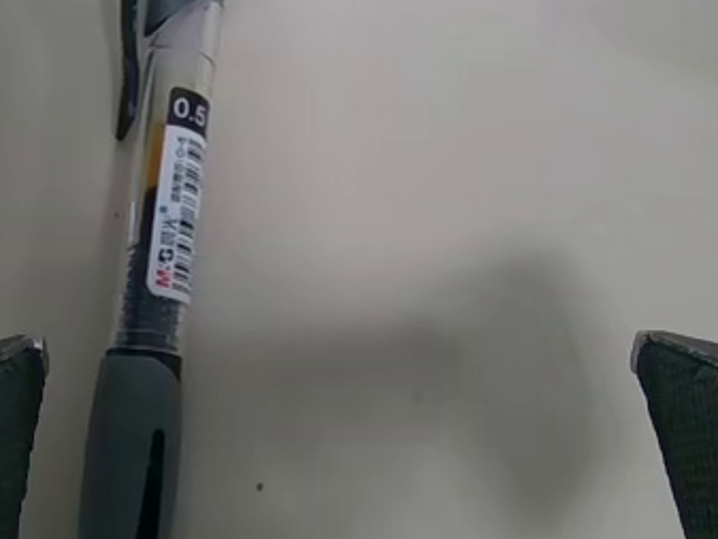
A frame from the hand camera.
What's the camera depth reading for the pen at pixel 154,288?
10.6 cm
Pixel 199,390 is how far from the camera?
10.9 cm
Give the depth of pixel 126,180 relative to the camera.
11.6 cm
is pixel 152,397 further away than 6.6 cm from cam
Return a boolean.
true
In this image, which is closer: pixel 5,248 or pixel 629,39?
pixel 5,248
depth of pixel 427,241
11.8 cm
